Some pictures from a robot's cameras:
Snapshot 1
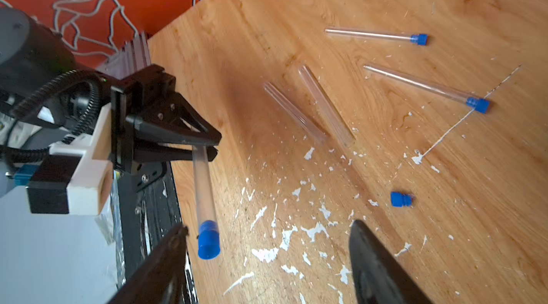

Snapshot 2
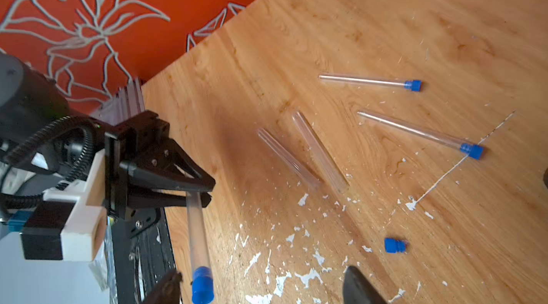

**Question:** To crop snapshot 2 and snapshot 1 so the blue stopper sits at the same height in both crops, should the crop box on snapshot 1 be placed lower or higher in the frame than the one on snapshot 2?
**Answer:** higher

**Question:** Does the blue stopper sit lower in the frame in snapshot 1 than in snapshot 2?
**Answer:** no

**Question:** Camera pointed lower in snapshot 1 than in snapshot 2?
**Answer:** yes

